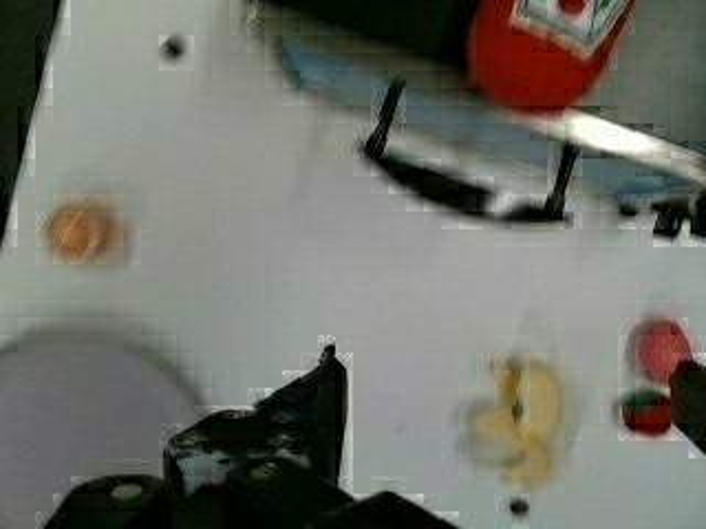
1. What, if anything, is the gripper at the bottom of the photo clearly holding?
Nothing that can be seen
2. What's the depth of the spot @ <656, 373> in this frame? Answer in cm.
56.3 cm.
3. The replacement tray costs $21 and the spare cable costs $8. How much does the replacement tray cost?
The replacement tray costs $21.
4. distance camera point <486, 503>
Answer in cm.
55.3 cm.
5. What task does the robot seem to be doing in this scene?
It seems to be picking up or sorting small toy-like items on a pale surface, though the exact task isn't clear.
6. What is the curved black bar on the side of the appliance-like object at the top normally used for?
It looks like a handle, which is normally used for pulling something open or carrying it.
